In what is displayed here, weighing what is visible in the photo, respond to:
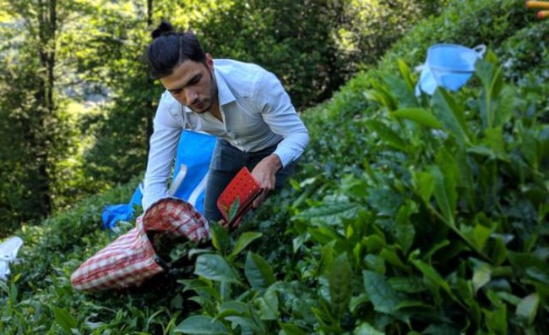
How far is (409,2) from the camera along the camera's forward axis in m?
16.1

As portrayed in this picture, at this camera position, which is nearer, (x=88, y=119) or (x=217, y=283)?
(x=217, y=283)

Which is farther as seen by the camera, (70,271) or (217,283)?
(70,271)

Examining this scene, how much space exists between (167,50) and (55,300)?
4.69 ft

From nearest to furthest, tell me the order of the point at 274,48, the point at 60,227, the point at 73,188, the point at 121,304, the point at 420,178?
1. the point at 420,178
2. the point at 121,304
3. the point at 60,227
4. the point at 274,48
5. the point at 73,188

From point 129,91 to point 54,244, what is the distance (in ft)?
41.0

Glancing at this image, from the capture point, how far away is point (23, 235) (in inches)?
255

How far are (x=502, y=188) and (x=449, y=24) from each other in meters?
5.18

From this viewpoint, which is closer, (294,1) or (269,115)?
(269,115)

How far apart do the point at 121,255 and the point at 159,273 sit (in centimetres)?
22

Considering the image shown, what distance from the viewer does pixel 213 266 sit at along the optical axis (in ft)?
6.49

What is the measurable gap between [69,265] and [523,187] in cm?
320

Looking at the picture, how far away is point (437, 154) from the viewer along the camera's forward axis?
1.45m

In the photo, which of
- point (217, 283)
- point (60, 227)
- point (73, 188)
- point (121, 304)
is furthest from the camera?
point (73, 188)

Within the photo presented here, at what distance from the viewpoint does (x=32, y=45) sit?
18.4 meters

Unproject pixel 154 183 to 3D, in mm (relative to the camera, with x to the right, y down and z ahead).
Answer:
(-641, 88, 3340)

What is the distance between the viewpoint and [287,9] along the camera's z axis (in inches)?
690

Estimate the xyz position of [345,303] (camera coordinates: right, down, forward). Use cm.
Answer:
(17, 33, 153)

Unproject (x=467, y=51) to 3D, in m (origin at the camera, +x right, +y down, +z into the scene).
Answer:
(1.04, -0.62, 3.37)

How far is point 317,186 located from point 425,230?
121 cm

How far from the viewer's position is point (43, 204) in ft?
63.6

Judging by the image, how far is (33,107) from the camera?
736 inches

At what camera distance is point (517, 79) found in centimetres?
446
